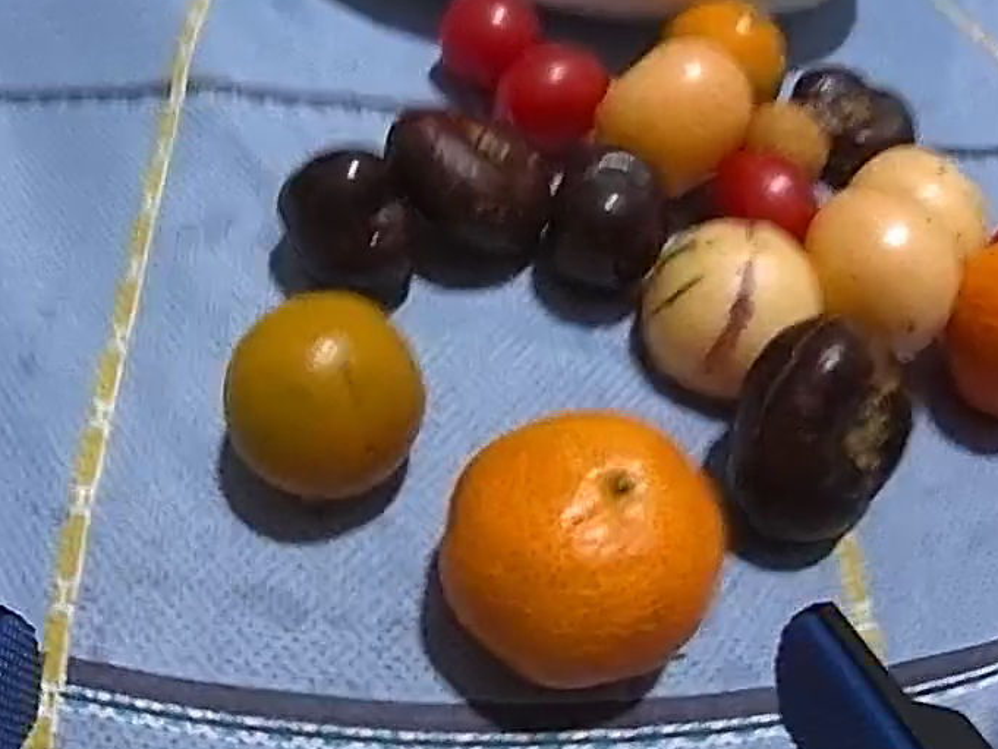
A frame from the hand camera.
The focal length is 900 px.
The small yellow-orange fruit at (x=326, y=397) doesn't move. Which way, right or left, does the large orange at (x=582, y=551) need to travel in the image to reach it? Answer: left
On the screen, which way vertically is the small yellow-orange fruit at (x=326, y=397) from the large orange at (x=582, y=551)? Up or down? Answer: up
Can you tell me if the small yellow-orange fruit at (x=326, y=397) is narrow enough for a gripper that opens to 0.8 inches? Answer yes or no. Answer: no
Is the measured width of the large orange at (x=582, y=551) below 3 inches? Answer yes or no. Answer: yes
